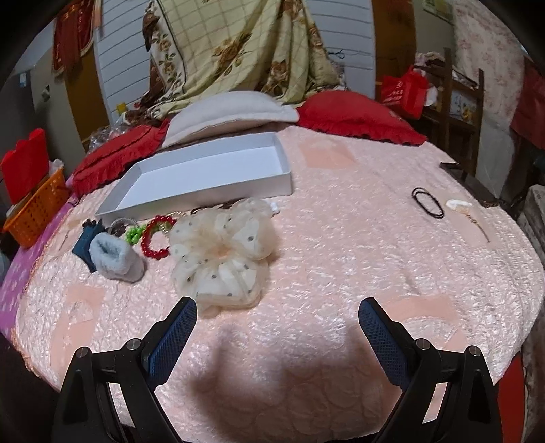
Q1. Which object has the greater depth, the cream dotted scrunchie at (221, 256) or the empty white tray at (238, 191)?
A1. the empty white tray

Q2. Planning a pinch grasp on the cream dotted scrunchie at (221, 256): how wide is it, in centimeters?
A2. 9.7 centimeters

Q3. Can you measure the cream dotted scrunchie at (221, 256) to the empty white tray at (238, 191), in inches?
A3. 4.7 inches

